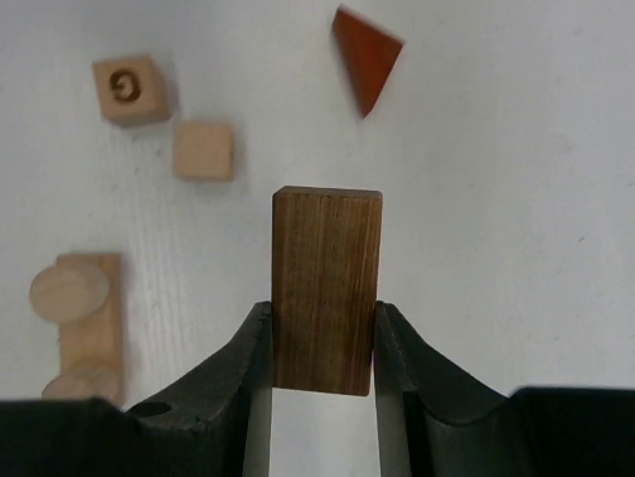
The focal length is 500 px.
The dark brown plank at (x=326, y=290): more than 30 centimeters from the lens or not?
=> Nope
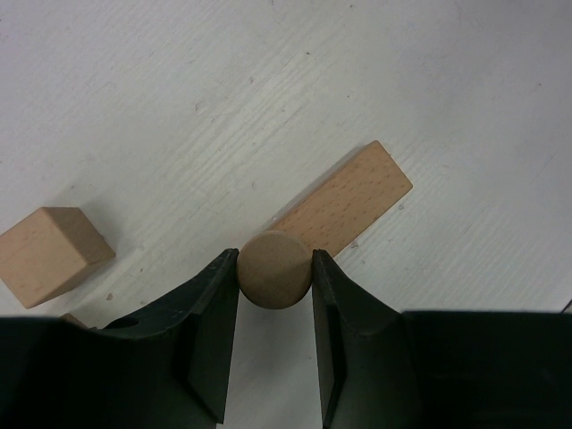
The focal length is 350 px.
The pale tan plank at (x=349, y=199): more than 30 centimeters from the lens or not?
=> Nope
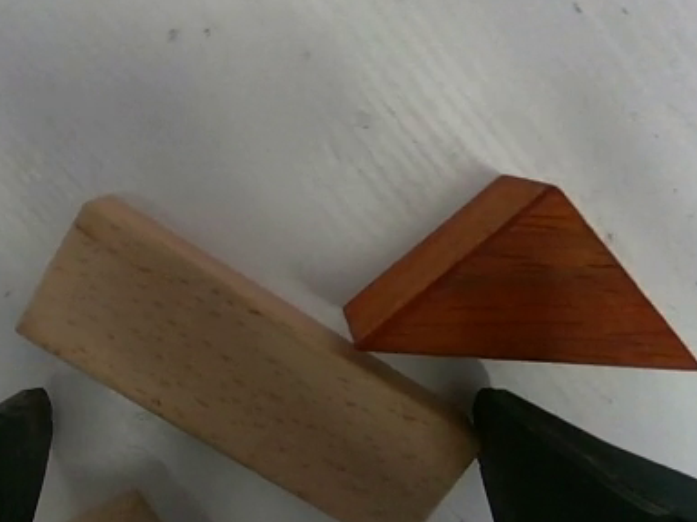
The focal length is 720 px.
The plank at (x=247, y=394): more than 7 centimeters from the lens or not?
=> Yep
